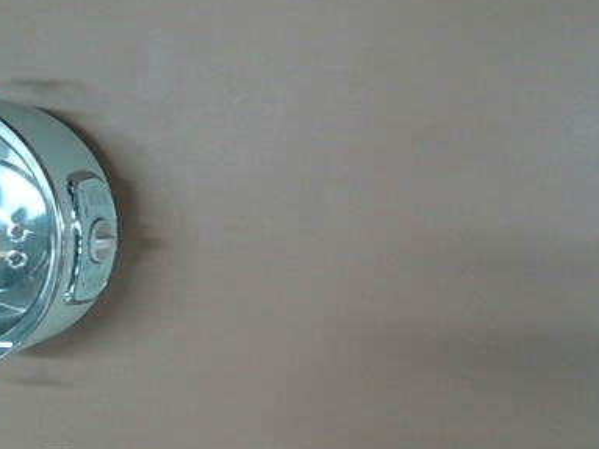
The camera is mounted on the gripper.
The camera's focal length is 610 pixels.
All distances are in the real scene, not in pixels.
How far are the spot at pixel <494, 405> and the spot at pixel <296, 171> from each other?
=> Looks like 31.6 cm.
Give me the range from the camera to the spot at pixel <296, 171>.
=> Its depth is about 61.6 cm.
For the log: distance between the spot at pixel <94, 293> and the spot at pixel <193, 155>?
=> ~16.8 cm
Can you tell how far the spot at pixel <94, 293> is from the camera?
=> Approximately 57.2 cm.
